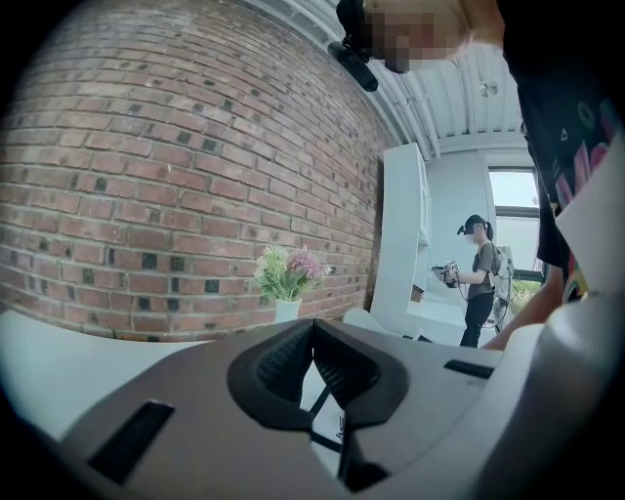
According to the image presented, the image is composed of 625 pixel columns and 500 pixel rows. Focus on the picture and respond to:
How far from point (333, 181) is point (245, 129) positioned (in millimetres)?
473

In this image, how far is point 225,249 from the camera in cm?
41.7

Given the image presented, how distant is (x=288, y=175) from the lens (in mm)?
549

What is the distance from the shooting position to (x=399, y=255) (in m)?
0.915

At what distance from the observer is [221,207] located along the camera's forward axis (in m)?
0.399

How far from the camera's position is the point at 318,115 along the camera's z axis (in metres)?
0.628

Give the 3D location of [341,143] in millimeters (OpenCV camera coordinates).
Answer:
(163, -617, 758)

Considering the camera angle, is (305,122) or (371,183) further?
(371,183)

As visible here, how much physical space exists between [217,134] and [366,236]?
3.234ft

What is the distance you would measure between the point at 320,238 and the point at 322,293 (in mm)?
278

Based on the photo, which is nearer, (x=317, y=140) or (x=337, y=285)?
(x=317, y=140)

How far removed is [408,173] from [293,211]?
918 mm

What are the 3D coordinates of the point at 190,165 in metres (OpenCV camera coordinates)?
(-0.355, -0.238, 0.322)

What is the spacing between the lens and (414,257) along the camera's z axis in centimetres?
84.4

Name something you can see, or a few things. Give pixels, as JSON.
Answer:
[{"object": "brick wall", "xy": [146, 176]}]

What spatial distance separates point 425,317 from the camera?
0.742 m

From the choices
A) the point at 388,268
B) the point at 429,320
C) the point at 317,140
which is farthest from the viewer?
the point at 388,268

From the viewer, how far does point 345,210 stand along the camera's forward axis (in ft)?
2.658
